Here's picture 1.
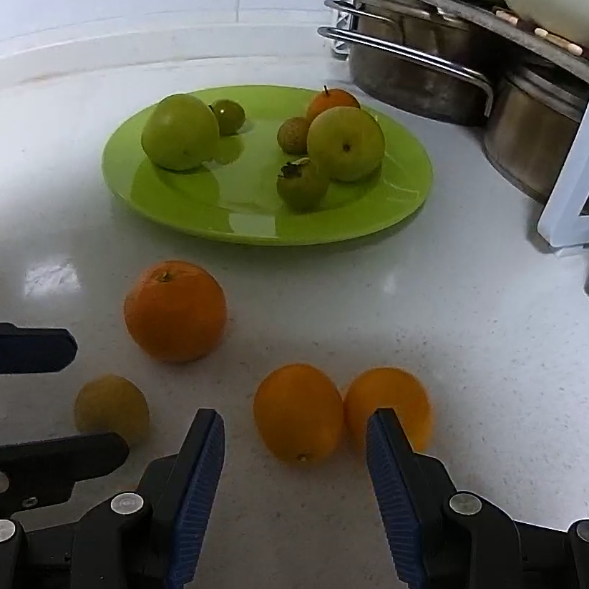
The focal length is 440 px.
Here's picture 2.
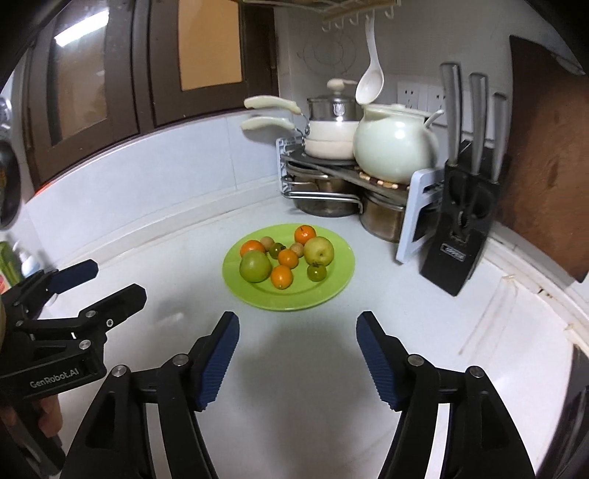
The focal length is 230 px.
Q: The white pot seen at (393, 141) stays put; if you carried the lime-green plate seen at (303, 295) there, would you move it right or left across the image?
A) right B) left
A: A)
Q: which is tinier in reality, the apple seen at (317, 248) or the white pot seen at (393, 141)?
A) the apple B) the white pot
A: A)
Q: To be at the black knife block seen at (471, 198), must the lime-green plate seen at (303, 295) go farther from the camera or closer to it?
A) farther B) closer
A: B)
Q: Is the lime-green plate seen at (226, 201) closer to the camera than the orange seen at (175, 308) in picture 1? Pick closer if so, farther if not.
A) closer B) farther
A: B)
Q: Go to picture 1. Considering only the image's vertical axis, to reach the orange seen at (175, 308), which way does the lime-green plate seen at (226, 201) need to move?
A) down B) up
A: A)
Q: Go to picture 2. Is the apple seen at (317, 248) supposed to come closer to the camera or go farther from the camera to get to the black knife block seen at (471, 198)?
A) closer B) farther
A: A)
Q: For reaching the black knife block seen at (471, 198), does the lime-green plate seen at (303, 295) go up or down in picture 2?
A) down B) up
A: B)
